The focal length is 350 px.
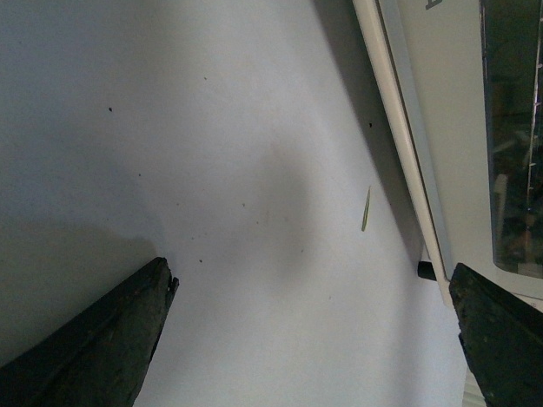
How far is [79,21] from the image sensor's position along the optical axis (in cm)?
7.8

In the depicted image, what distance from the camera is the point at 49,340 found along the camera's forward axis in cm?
6.6

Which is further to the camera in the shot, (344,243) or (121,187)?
(344,243)

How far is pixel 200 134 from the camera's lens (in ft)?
0.359

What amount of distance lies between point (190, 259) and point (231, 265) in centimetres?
2.0

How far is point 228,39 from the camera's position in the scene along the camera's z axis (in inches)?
4.58

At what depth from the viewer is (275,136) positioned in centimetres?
14.2

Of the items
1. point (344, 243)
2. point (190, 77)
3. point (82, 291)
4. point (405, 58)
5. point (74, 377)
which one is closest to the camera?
point (74, 377)

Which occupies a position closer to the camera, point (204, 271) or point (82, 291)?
point (82, 291)

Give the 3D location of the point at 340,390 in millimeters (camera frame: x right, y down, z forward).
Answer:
(44, 120, 219)

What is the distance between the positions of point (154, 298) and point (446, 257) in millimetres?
265

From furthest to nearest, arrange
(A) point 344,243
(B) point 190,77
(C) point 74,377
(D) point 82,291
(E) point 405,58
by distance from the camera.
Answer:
(A) point 344,243 → (E) point 405,58 → (B) point 190,77 → (D) point 82,291 → (C) point 74,377

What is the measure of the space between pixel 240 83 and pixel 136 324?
85mm

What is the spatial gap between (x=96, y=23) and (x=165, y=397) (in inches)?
4.04

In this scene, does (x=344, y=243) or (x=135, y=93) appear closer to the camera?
(x=135, y=93)

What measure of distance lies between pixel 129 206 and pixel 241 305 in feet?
0.202

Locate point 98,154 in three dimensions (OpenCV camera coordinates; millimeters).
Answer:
(-42, -12, 84)

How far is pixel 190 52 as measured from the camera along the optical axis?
104 millimetres

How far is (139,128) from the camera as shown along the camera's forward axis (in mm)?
92

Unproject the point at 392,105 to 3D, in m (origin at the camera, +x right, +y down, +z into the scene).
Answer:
(0.064, -0.052, 0.184)

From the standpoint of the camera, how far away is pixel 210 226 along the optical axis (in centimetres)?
11.5

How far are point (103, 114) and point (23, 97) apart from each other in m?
0.017

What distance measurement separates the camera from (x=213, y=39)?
0.111 metres
